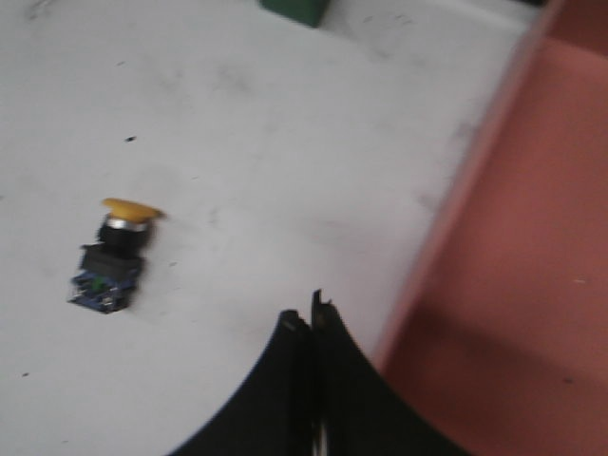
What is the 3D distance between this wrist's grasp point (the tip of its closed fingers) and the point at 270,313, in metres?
0.234

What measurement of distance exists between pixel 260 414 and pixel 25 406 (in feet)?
1.212

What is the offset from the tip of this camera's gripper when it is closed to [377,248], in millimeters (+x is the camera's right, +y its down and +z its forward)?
(53, -9, 223)

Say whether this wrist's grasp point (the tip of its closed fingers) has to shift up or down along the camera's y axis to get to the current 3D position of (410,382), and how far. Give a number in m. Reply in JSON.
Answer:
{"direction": "down", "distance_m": 0.083}

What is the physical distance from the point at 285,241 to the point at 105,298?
0.132 meters

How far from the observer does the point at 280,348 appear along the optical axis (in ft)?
0.303

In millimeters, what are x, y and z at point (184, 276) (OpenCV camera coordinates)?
(-88, 45, 353)

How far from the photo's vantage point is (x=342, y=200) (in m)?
0.345

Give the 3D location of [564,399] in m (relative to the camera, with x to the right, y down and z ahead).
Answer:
(0.179, 0.124, 0.320)

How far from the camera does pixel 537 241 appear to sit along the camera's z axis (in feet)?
1.070

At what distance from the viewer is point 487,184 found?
33.1cm

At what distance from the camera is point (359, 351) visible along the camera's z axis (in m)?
0.091

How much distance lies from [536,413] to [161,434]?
265 mm

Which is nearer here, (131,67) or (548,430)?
(548,430)

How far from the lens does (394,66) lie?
1.136 feet

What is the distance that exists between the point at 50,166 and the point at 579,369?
41.2 cm

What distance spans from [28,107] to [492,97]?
35.4 centimetres

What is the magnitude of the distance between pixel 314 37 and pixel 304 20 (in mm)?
15

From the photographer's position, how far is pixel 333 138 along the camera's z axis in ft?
1.142

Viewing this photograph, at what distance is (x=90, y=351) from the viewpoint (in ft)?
1.168

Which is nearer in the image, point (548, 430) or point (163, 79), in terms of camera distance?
point (548, 430)

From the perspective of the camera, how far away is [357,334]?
1.107 ft

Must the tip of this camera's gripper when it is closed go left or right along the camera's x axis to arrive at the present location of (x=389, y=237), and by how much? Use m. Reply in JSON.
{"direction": "right", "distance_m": 0.062}

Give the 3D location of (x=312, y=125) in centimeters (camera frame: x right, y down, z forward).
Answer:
(0.8, -6.8, 35.0)
